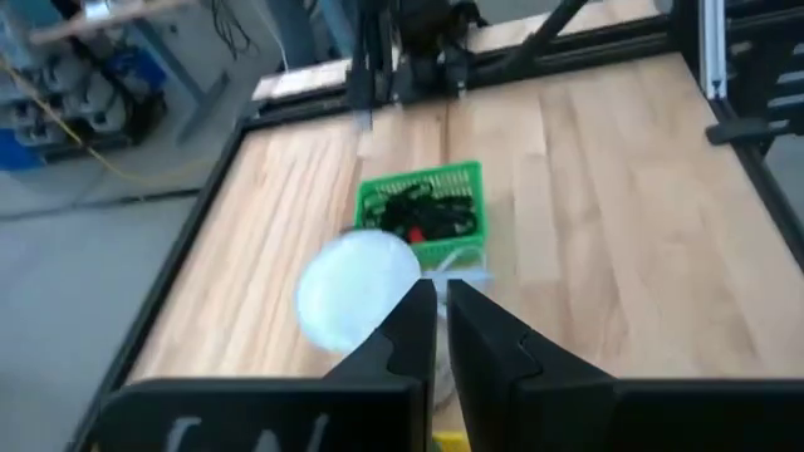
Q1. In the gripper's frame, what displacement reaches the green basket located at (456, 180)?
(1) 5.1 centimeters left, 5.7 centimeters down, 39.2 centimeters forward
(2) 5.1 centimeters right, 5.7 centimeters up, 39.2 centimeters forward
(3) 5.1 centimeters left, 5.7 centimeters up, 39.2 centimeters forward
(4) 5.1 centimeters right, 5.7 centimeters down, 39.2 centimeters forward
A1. 4

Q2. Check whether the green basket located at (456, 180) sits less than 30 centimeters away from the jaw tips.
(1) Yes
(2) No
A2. 2

